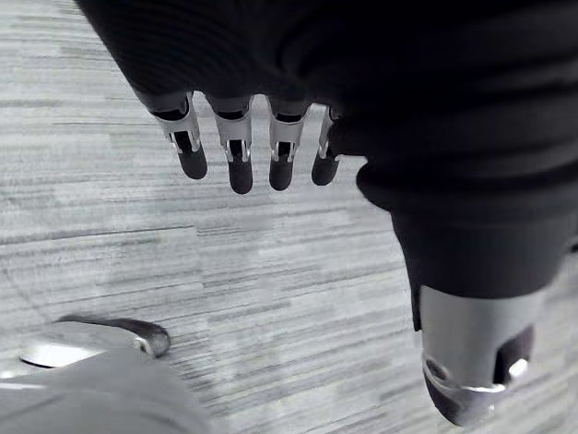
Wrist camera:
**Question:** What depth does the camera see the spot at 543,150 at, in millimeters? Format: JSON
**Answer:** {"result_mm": 43}

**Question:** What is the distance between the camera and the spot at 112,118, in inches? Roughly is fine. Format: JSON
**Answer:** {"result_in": 23}

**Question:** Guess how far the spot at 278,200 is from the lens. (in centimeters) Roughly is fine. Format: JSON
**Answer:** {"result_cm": 64}

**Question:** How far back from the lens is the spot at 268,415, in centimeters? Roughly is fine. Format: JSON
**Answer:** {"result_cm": 51}

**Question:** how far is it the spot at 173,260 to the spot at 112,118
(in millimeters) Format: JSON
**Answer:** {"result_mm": 316}

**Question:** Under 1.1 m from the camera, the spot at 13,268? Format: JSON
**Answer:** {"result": true}

